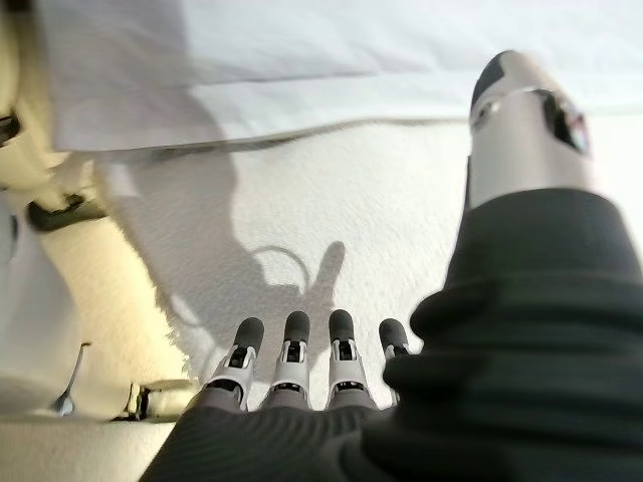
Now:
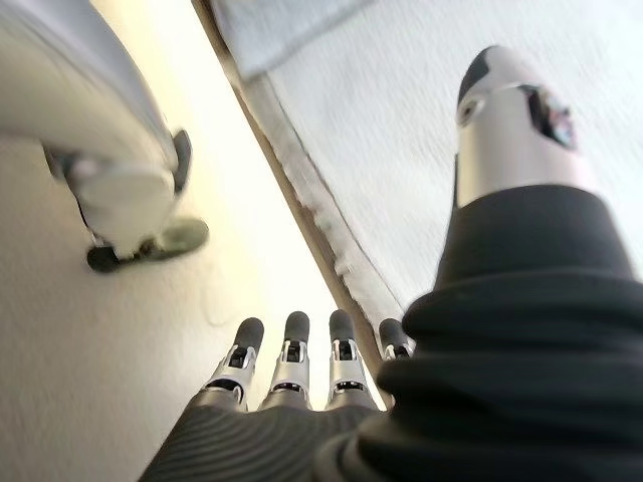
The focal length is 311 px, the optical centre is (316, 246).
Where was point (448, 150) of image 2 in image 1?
[323, 308]
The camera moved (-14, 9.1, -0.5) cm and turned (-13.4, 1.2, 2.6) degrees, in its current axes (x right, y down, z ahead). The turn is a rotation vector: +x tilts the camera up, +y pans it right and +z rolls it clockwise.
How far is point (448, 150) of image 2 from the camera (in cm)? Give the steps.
In image 1: (323, 308)
Lens distortion: small
Without the rotation = (323, 308) rotated by (13.4, -1.2, -2.6) degrees = (318, 234)
Shift in x = 318 - 448 = -130 px
Pixels from centre = 318 - 316 = 2 px
Depth = (focal length × move right - pixels from centre × move ahead) / shift = (311 × (-14) - 2 × (-0.5)) / (-130) = (-4354 - (-1)) / (-130) = -4353 / (-130) = 33.5 cm
